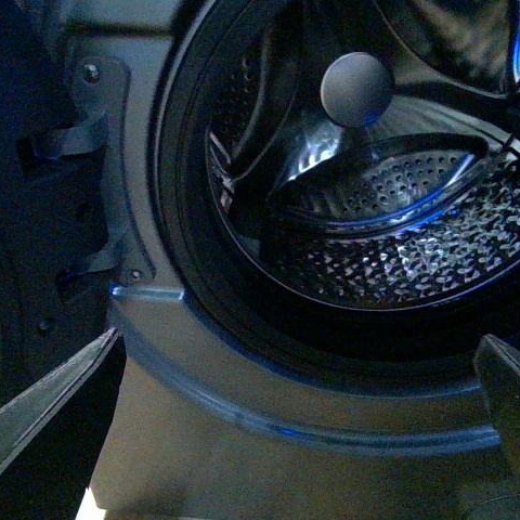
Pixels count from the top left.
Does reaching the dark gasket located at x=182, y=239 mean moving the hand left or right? Left.
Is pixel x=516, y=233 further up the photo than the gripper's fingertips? Yes.
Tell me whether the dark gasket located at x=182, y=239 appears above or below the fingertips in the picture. Above.
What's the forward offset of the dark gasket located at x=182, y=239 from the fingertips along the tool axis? Around 212 mm.
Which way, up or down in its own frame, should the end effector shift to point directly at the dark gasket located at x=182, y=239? Down.
